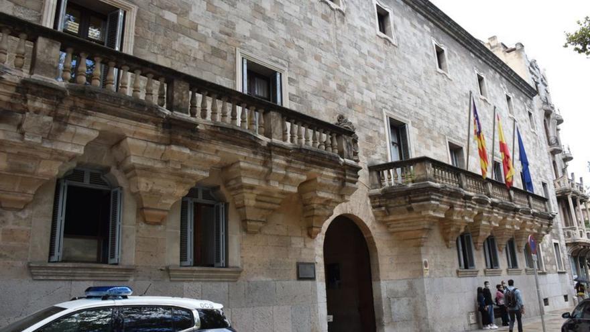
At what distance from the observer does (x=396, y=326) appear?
1317 cm

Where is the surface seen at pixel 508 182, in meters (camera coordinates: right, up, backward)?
(8.48, -0.67, -17.53)

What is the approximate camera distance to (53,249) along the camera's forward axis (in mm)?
7055

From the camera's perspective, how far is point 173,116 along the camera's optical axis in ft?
24.7

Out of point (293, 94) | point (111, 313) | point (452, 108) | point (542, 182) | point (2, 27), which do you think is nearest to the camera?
point (111, 313)

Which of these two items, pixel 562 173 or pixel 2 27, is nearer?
pixel 2 27

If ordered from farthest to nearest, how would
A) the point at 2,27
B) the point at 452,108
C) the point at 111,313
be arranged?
the point at 452,108 > the point at 2,27 > the point at 111,313

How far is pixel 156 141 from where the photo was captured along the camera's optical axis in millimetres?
7504

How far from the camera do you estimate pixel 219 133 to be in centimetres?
825

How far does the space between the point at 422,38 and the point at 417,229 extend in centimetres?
898

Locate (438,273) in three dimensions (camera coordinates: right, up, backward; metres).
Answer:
(4.68, -3.49, -14.37)

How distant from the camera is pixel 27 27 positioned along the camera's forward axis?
6.38m

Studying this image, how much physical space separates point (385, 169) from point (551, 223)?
13.8m

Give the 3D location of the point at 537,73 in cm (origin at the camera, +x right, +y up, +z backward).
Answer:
(1857, 709, -3384)

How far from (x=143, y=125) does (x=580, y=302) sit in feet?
31.8

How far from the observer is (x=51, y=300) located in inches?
262

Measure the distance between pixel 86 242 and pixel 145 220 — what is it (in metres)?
1.02

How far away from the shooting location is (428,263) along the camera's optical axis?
14.0 meters

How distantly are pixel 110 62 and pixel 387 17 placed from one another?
41.4 feet

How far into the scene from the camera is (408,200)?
1333 cm

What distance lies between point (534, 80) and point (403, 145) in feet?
73.3

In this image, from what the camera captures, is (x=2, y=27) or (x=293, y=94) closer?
(x=2, y=27)

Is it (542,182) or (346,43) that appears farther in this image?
(542,182)
